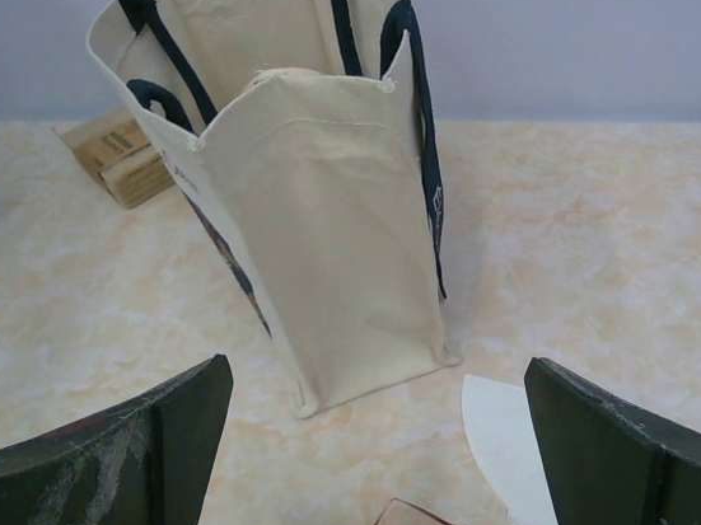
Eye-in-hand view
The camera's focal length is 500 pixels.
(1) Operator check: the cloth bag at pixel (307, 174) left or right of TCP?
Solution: Should be left.
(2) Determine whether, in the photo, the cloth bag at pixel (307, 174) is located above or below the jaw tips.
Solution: In the photo, the cloth bag at pixel (307, 174) is above the jaw tips.
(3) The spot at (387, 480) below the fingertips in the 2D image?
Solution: Yes.
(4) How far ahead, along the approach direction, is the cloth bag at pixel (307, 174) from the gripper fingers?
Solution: 169 mm more.
